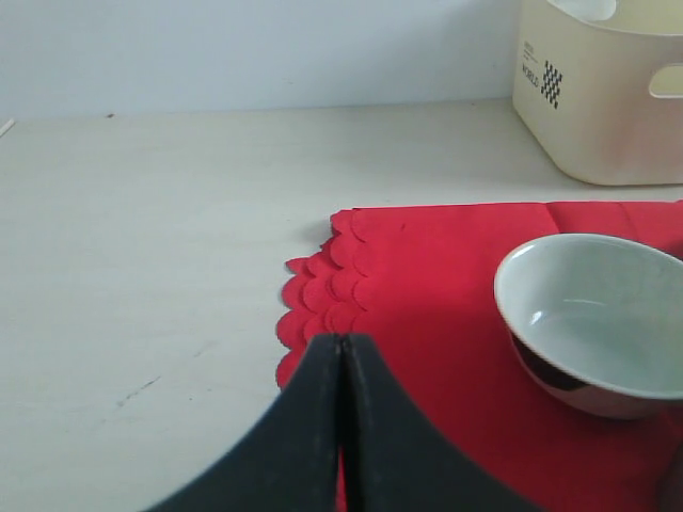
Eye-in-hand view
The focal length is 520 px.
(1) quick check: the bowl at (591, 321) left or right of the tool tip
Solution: The bowl at (591, 321) is positioned to the gripper's right.
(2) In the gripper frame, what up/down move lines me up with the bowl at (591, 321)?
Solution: The up/down move of the end effector in its own frame that lines it up with the bowl at (591, 321) is 9.5 centimeters down.
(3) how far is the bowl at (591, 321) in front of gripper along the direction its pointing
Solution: To be level with the bowl at (591, 321), the gripper must still advance 18.7 centimeters.
